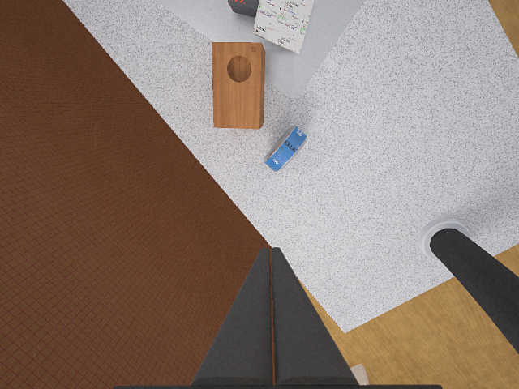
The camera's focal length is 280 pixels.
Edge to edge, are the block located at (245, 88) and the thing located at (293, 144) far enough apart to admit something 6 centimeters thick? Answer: No
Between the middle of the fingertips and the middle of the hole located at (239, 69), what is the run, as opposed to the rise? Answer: 15 centimeters
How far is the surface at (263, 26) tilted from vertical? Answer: 48 deg
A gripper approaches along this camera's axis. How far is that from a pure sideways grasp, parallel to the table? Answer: 71 deg
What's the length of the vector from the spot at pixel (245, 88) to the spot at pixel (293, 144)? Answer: 12 centimeters
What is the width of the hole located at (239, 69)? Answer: 4 centimeters
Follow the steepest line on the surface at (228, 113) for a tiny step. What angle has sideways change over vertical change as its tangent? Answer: 90 deg
